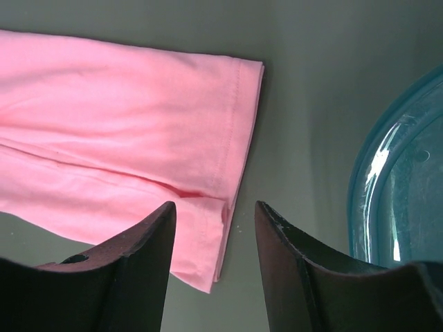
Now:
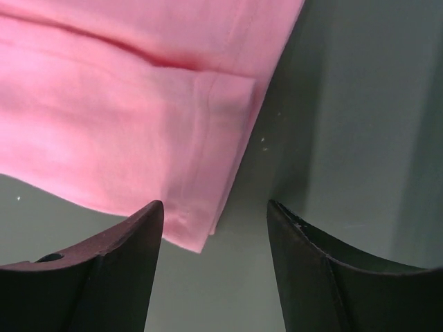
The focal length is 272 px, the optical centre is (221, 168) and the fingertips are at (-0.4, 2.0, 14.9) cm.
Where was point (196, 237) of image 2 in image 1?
[205, 282]
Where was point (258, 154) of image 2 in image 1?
[237, 234]
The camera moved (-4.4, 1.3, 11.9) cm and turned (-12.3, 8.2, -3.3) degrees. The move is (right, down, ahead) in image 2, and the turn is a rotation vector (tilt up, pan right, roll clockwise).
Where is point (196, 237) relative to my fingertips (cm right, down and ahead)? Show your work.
Same point in image 1: (205, 282)
Lens distortion: small
Corrected for the turn = (205, 282) rotated by (12.3, -8.2, 3.3) degrees = (163, 217)
Shift in x = 163 - 196 = -33 px
Pixels from centre = 163 - 221 = -58 px
Depth = (focal length * move right - pixels from centre * move ahead) / shift = (272 * (-4.4) - (-58) * 11.9) / (-33) = (-1196.8 - (-690.2)) / (-33) = -506.6 / (-33) = 15.4 cm
Right of the camera = (x - centre x) * depth / focal length = (196 - 221) * 15.4 / 272 = -1.4 cm
Down from the camera = (y - centre y) * depth / focal length = (237 - 168) * 15.4 / 272 = 3.9 cm
Offset = (right, down, depth) - fingertips = (-1.4, 3.9, 15.4) - (-0.4, 2.0, 14.9) = (-1.0, 1.9, 0.5) cm
Is that point where the fingertips would close? maybe
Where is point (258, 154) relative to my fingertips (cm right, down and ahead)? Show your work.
Same point in image 1: (237, 234)
Lens distortion: small
Corrected for the turn = (237, 234) rotated by (12.3, -8.2, 3.3) degrees = (196, 174)
Shift in x = 196 - 258 = -62 px
Pixels from centre = 196 - 221 = -25 px
Depth = (focal length * move right - pixels from centre * move ahead) / shift = (272 * (-4.4) - (-25) * 11.9) / (-62) = (-1196.8 - (-297.5)) / (-62) = -899.3 / (-62) = 14.5 cm
Right of the camera = (x - centre x) * depth / focal length = (258 - 221) * 14.5 / 272 = 2.0 cm
Down from the camera = (y - centre y) * depth / focal length = (154 - 168) * 14.5 / 272 = -0.7 cm
Offset = (right, down, depth) - fingertips = (2.0, -0.7, 14.5) - (-0.4, 2.0, 14.9) = (2.4, -2.7, -0.4) cm
Is that point where the fingertips would close? no
